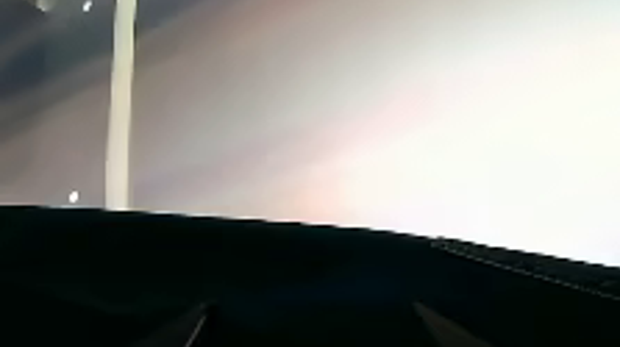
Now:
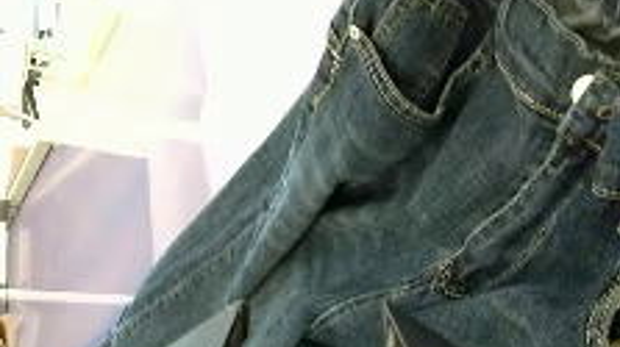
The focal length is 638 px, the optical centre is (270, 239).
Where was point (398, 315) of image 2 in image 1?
on the gripper
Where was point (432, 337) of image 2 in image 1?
on the gripper
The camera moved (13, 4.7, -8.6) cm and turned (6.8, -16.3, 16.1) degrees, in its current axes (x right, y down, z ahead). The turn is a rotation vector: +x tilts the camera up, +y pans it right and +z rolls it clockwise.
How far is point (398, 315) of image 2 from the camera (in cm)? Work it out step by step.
In image 1: it moves with the camera, so can't triangulate
Depth by eye ≈ 15.6 cm
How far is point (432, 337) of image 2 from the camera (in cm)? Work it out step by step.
In image 1: it moves with the camera, so can't triangulate
Depth by eye ≈ 14.1 cm
